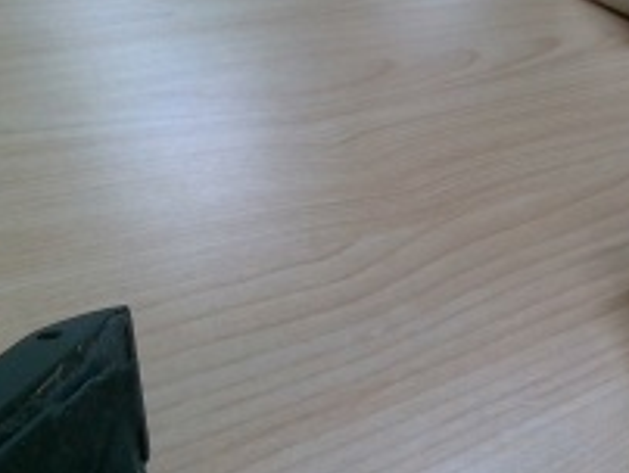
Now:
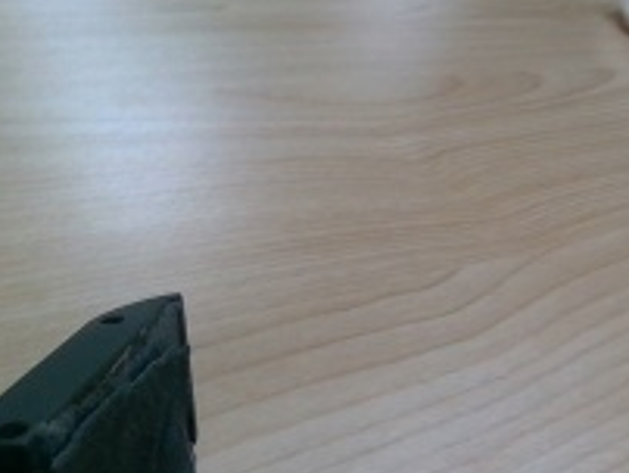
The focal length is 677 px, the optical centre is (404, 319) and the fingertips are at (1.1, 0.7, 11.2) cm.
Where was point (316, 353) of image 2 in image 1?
[208, 320]
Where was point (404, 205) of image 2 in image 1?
[313, 186]
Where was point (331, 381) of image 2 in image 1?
[218, 342]
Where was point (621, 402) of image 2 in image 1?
[491, 353]
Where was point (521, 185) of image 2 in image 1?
[434, 159]
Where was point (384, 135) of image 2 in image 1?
[306, 122]
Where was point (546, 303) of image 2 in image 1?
[436, 267]
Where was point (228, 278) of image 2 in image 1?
[143, 260]
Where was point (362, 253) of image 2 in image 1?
[266, 231]
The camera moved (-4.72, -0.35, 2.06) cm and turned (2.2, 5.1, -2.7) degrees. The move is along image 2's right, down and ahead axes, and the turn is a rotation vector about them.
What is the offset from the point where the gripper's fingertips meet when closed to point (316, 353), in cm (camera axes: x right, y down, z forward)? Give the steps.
In image 1: (208, 320)
Lens distortion: small
Without the rotation = (208, 320) rotated by (-2.2, -5.1, 2.7) degrees = (140, 335)
Disparity in x = 140 - 316 = -176 px
Pixels from centre = 140 - 404 = -264 px
Depth = (focal length * move right - pixels from centre * move ahead) / disparity = (677 * (-4.72) - (-264) * 2.06) / (-176) = (-3195.44 - (-543.84)) / (-176) = -2651.6 / (-176) = 15.1 cm
Right of the camera = (x - centre x) * depth / focal length = (316 - 404) * 15.1 / 677 = -2.0 cm
Down from the camera = (y - centre y) * depth / focal length = (353 - 319) * 15.1 / 677 = 0.8 cm
Offset = (right, down, depth) - fingertips = (-2.0, 0.8, 15.1) - (1.1, 0.7, 11.2) = (-3.1, 0.1, 3.9) cm
Between the fingers? no
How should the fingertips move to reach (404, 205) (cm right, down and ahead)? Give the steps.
In image 1: (313, 186)
Lens distortion: small
Without the rotation = (313, 186) rotated by (-2.2, -5.1, 2.7) degrees = (257, 205)
Disparity in x = 257 - 404 = -147 px
Pixels from centre = 257 - 404 = -147 px
Depth = (focal length * move right - pixels from centre * move ahead) / disparity = (677 * (-4.72) - (-147) * 2.06) / (-147) = (-3195.44 - (-302.82)) / (-147) = -2892.62 / (-147) = 19.7 cm
Right of the camera = (x - centre x) * depth / focal length = (404 - 404) * 19.7 / 677 = 0.0 cm
Down from the camera = (y - centre y) * depth / focal length = (205 - 319) * 19.7 / 677 = -3.3 cm
Offset = (right, down, depth) - fingertips = (0.0, -3.3, 19.7) - (1.1, 0.7, 11.2) = (-1.1, -4.0, 8.5) cm
Between the fingers? no
